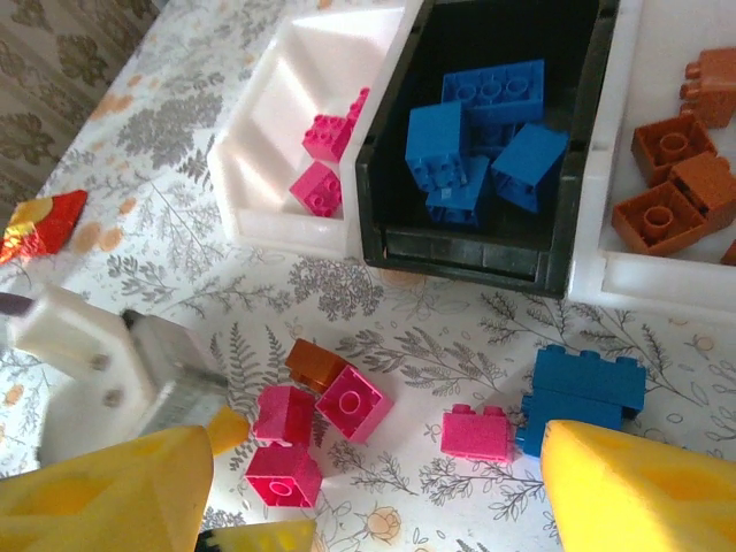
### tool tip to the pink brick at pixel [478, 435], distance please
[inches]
About 5.5 inches straight-line.

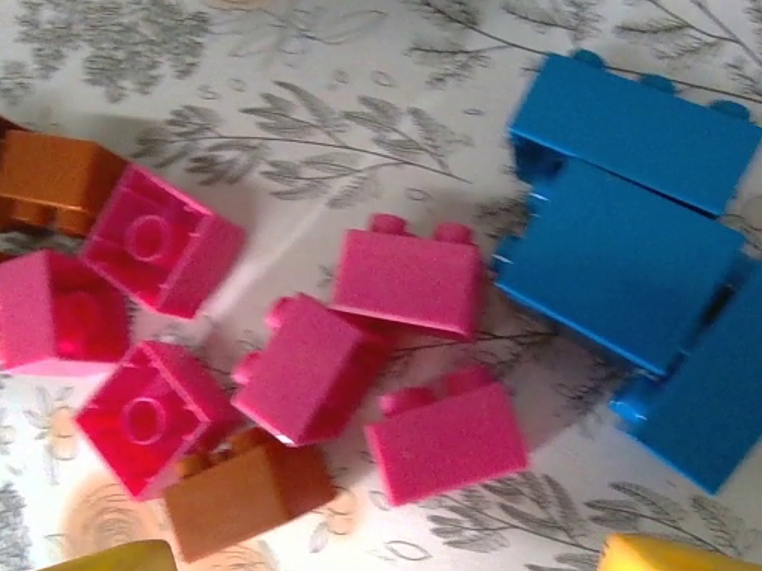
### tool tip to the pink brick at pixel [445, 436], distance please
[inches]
About 1.5 inches straight-line.

